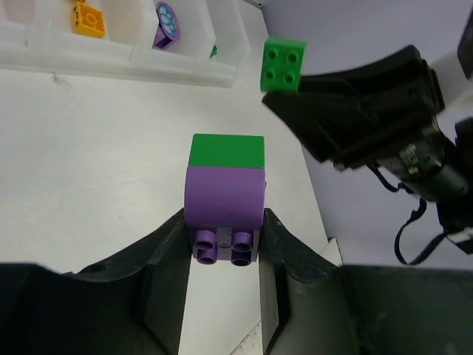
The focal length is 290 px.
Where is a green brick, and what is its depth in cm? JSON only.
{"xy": [211, 149], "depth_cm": 12.1}
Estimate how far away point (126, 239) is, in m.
0.359
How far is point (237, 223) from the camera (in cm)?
11.4
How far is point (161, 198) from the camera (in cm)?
41.3
